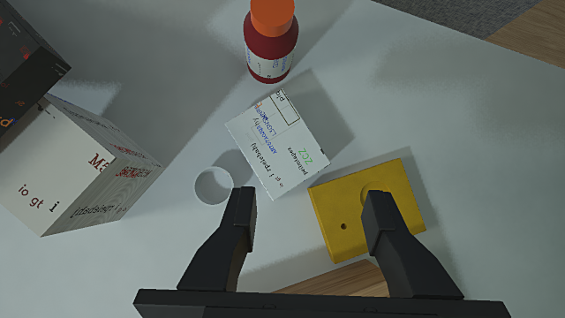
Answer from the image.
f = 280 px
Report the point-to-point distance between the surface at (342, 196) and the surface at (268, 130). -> 0.088 meters
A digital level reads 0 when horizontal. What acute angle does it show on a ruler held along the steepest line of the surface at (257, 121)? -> 0°
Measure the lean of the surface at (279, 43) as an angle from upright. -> 26°
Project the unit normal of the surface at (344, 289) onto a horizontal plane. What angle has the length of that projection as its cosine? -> 0°
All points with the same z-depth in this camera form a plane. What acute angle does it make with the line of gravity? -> 83°
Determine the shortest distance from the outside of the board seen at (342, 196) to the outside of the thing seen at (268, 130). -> 0.008 meters
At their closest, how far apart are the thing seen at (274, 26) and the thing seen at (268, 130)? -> 0.016 meters
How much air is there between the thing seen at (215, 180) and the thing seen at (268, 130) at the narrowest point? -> 0.019 meters
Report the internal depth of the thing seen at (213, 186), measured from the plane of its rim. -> 0.016 meters
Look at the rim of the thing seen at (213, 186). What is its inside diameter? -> 0.031 meters
